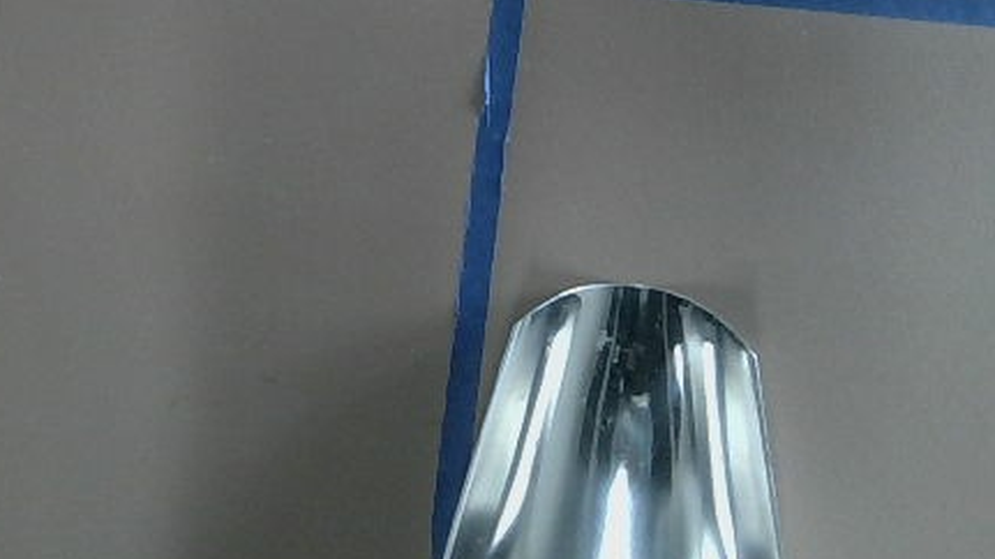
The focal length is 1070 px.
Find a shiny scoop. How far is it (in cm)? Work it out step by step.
Location: (615, 530)
Endpoints: (455, 510), (776, 510)
Apparent span = 776 - 455 = 321 px
True span ≈ 9.4 cm
Distance from the camera = focal length · true span / apparent span = 1070 · 9.4 / 321 = 31.3 cm
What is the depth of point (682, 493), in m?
0.312
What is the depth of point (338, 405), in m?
0.342
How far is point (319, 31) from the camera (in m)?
0.343
